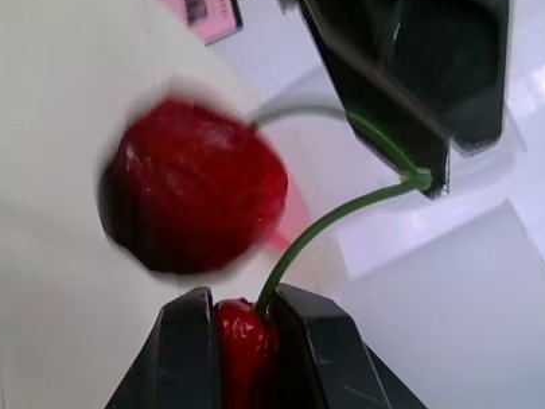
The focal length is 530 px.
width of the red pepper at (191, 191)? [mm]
The red pepper at (191, 191) is roughly 28 millimetres across.

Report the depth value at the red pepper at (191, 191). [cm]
The red pepper at (191, 191) appears at a camera distance of 8.3 centimetres.

